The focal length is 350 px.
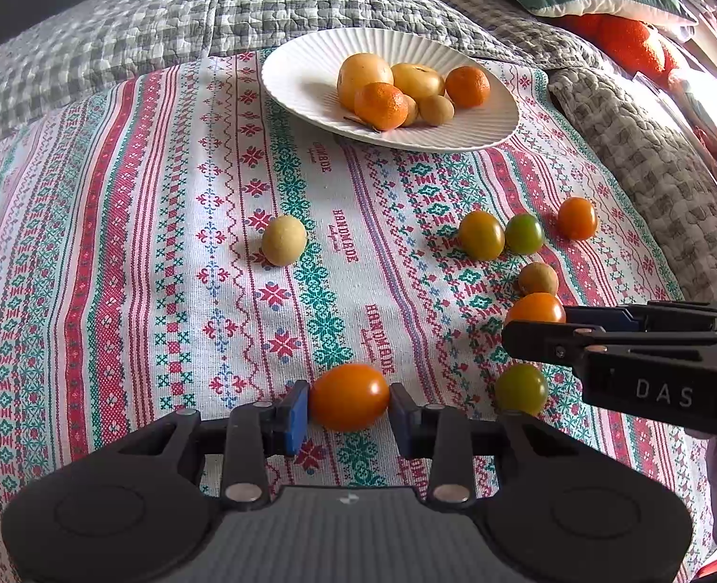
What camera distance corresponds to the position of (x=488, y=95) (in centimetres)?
25.2

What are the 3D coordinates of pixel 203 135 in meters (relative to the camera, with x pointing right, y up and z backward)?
(-0.116, 0.120, -0.232)

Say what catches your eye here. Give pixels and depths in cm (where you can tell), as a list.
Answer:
- orange cushion [629, 39]
- yellow-green tomato [481, 234]: 20.2 cm
- pale round fruit [284, 241]: 18.6 cm
- folded grey blanket [667, 174]
- tan fruit [538, 278]: 19.1 cm
- patterned cloth [146, 269]: 17.7 cm

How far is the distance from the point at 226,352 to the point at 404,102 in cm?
19.9

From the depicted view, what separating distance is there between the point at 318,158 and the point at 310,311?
0.373ft

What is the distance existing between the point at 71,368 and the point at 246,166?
17.6 cm

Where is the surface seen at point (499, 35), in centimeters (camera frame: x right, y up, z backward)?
(20.6, 37.3, -38.2)

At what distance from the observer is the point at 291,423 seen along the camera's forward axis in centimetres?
10.3

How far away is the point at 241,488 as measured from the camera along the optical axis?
6.0cm

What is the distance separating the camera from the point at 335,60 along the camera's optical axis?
0.279m

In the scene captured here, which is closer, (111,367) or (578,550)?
(578,550)

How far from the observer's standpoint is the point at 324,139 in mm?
242

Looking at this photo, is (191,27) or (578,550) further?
(191,27)

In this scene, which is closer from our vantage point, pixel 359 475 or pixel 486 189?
pixel 359 475

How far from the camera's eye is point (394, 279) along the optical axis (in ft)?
0.662

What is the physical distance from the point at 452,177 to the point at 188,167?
190mm

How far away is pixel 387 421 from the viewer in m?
0.160

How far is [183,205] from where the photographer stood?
7.83 inches
